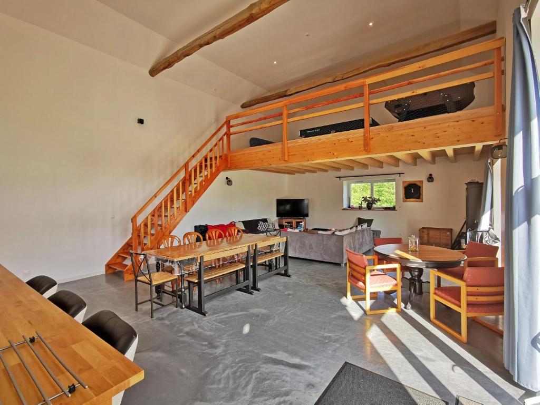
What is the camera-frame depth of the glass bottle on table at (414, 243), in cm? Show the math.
Opposite edges: (413, 234), (413, 251)
Physical span across the line of sight: about 25.2 cm
Span in the image = 251 - 234 = 17 px
Focal length: about 270 px
Distance from the camera = focal length * physical span / span in the image = 270 * 25.2 / 17 = 400.2 cm
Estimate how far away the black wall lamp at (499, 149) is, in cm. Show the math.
Opposite edges: (500, 139), (500, 159)
Physical span across the line of sight: about 22.5 cm
Span in the image = 159 - 139 = 20 px
Distance from the camera = focal length * physical span / span in the image = 270 * 22.5 / 20 = 303.8 cm
